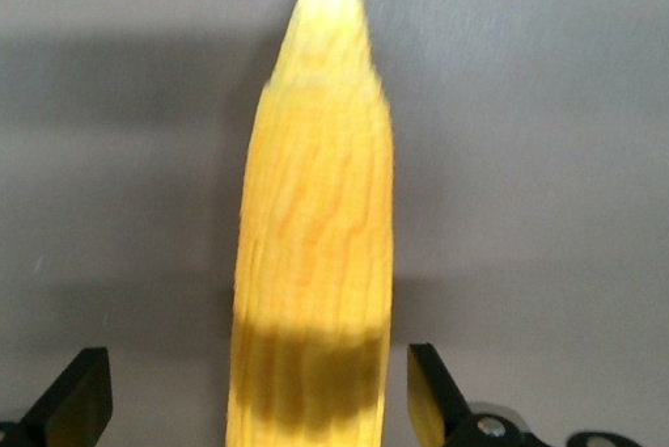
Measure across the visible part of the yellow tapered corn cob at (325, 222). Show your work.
Actual size: about 4.2 cm
Edge pixels: (241, 218), (390, 226)
Size in the image = sqrt((390 - 241)^2 + (226 - 218)^2) = 149 px
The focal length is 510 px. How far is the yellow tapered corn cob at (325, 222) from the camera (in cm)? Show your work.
Distance = focal length * actual size / size in the image = 510 * 4.2 / 149 = 14.4 cm
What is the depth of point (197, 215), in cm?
17.7
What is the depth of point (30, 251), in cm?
18.1
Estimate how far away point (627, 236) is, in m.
0.174
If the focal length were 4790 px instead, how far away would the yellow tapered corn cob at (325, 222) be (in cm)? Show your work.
Distance = focal length * actual size / size in the image = 4790 * 4.2 / 149 = 135.0 cm
